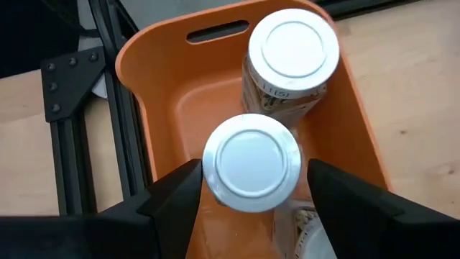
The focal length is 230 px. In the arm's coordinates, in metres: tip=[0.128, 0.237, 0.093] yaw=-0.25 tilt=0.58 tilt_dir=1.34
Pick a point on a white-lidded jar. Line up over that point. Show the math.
White-lidded jar: pixel (251, 162)
Where the gripper would land: (253, 172)
Offset right in the image ≈ -0.001 m
Offset up in the image ≈ 0.004 m
Image right, in the arm's axes = (cos(yaw), sin(yaw)) = (cos(-0.25), sin(-0.25)) = (0.969, -0.247)
Image up, in the arm's axes = (-sin(yaw), cos(yaw)) = (0.247, 0.969)
Move = offset right × image right + offset up × image up = -0.001 × (0.969, -0.247) + 0.004 × (0.247, 0.969) = (0.000, 0.004) m
Goal = tip + move = (0.128, 0.237) + (0.000, 0.004) = (0.128, 0.241) m
Length of the move = √(0.000² + 0.004²) = 0.004 m
Already lined up (within 0.02 m)? 0.004 < 0.02, so yes
